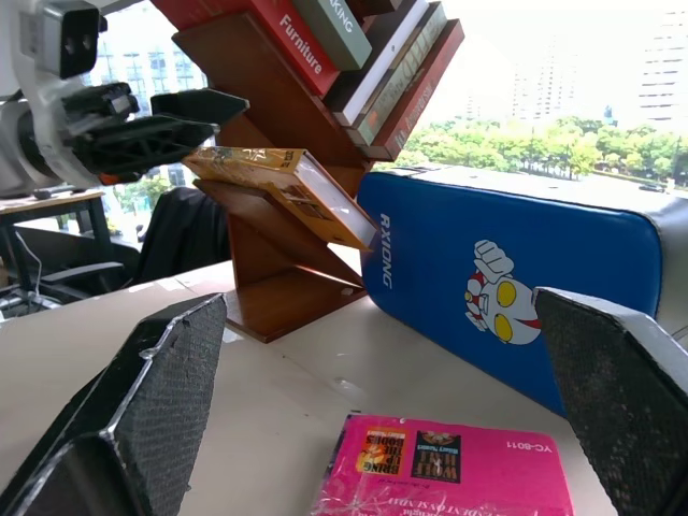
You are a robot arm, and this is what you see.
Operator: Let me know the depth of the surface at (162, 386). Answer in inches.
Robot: 2.7 in
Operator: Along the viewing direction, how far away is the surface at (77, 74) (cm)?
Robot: 30.6 cm
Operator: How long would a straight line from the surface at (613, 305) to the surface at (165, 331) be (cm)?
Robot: 8.2 cm
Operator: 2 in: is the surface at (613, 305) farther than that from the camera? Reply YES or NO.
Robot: YES
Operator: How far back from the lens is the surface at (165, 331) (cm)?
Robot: 7.3 cm
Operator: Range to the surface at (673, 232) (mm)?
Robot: 265 mm
